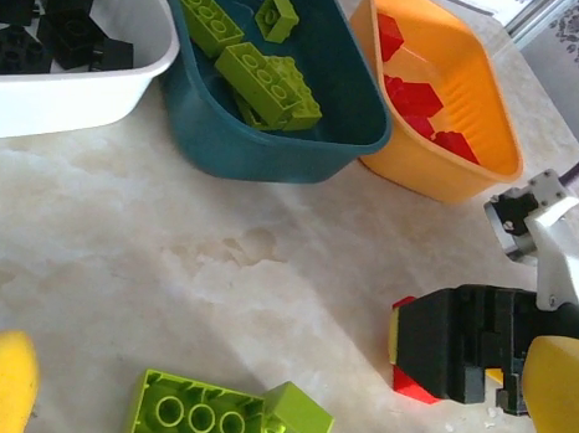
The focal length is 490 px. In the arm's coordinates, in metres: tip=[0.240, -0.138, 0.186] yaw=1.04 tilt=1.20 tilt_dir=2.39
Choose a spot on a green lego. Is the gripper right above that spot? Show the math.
Green lego: at (214, 31)
Spot straight below the gripper: below the image
Offset right in the image ≈ 0.018 m
Offset up in the image ≈ 0.304 m
Image right, in the arm's axes = (cos(yaw), sin(yaw)) = (cos(1.04), sin(1.04)) = (0.506, 0.862)
Image up, in the arm's axes = (-sin(yaw), cos(yaw)) = (-0.862, 0.506)
Move = offset right × image right + offset up × image up = 0.018 × (0.506, 0.862) + 0.304 × (-0.862, 0.506) = (-0.253, 0.169) m
Target = tip + move = (0.240, -0.138) + (-0.253, 0.169) = (-0.013, 0.031) m
Distance to move = √((-0.253)² + 0.169²) = 0.304 m
Lined up (within 0.02 m)? 0.304 ≥ 0.02, so no
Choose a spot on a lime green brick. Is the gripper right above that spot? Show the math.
Lime green brick: at (300, 424)
Spot straight below the gripper: below the image
Offset right in the image ≈ 0.092 m
Offset up in the image ≈ 0.026 m
Image right, in the arm's axes = (cos(yaw), sin(yaw)) = (cos(1.04), sin(1.04)) = (0.506, 0.862)
Image up, in the arm's axes = (-sin(yaw), cos(yaw)) = (-0.862, 0.506)
Move = offset right × image right + offset up × image up = 0.092 × (0.506, 0.862) + 0.026 × (-0.862, 0.506) = (0.024, 0.092) m
Target = tip + move = (0.240, -0.138) + (0.024, 0.092) = (0.264, -0.046) m
Distance to move = √(0.024² + 0.092²) = 0.095 m
Lined up (within 0.02 m)? 0.095 ≥ 0.02, so no
